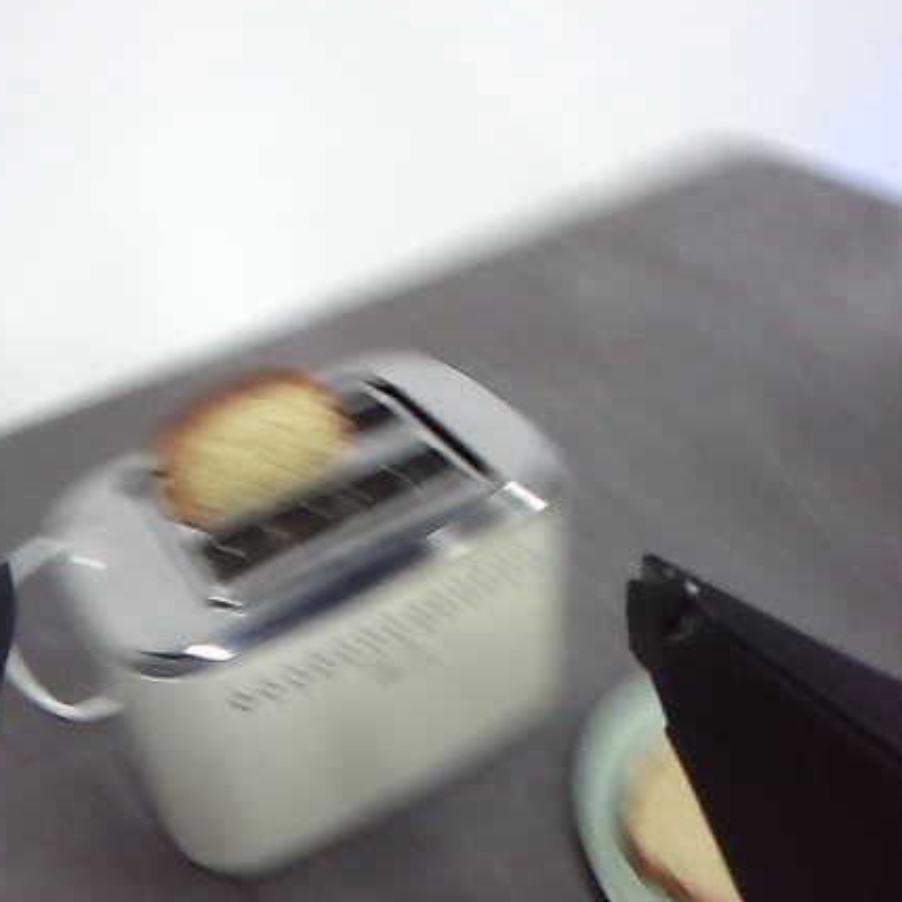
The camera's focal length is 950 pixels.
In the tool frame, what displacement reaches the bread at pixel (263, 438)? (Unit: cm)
3.3 centimetres to the left, 12.5 centimetres down, 36.0 centimetres forward

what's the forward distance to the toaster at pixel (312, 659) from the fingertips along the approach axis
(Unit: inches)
10.5 inches

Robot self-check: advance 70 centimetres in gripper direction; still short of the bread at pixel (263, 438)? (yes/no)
no

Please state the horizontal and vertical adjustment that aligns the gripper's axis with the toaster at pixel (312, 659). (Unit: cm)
0.7 centimetres to the left, 19.7 centimetres down

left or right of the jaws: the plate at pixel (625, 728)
right

